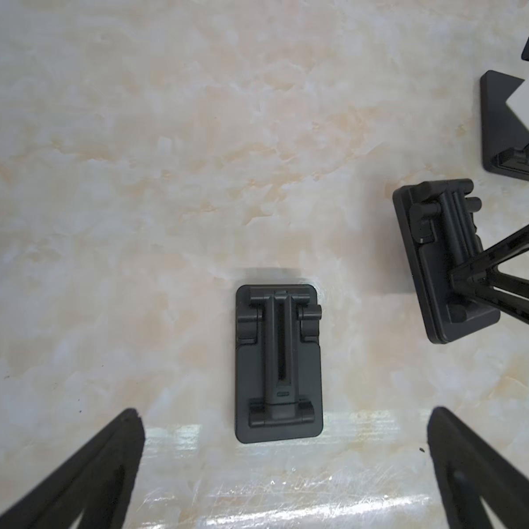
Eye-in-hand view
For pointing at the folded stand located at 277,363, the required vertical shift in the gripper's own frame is down.
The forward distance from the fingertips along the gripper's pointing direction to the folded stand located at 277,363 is 10.5 cm.
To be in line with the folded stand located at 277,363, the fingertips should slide 0.7 cm left.
